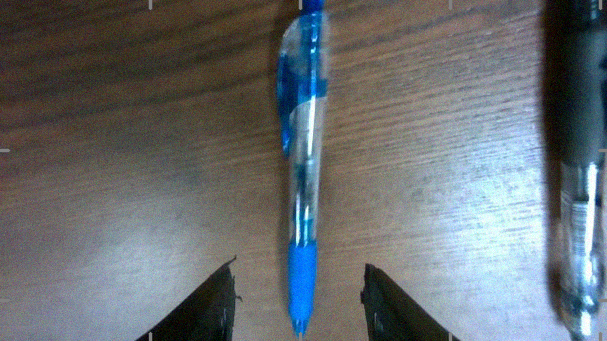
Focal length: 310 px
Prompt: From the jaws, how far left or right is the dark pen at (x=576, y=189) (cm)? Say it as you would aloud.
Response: Nine centimetres right.

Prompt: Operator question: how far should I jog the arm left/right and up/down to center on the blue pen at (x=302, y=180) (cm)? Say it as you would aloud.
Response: Zero centimetres right, two centimetres up.

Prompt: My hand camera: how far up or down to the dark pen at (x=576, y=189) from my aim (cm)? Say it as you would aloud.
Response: Two centimetres up.

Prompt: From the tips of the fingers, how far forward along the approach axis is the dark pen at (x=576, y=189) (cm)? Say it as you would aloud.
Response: Two centimetres.

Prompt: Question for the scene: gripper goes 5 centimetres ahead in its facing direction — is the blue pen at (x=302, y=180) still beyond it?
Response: No.

